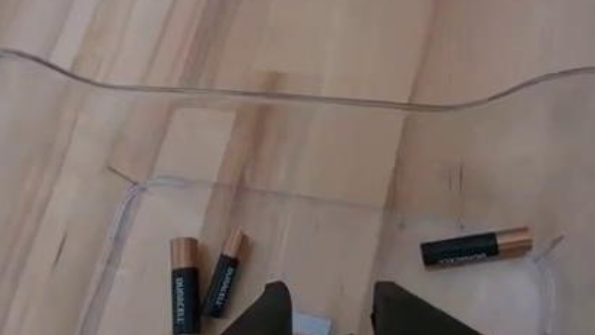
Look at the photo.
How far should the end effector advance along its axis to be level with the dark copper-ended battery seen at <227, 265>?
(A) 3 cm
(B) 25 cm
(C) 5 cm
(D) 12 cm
(D) 12 cm

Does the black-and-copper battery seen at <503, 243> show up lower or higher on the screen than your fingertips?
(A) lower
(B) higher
(B) higher

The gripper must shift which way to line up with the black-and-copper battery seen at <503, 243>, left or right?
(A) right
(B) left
(A) right

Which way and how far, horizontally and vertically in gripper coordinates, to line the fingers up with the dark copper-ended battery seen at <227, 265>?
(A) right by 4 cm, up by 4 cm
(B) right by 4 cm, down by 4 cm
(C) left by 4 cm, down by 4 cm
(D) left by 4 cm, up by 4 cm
(C) left by 4 cm, down by 4 cm

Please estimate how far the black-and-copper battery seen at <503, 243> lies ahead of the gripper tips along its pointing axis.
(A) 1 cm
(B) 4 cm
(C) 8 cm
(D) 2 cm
(C) 8 cm

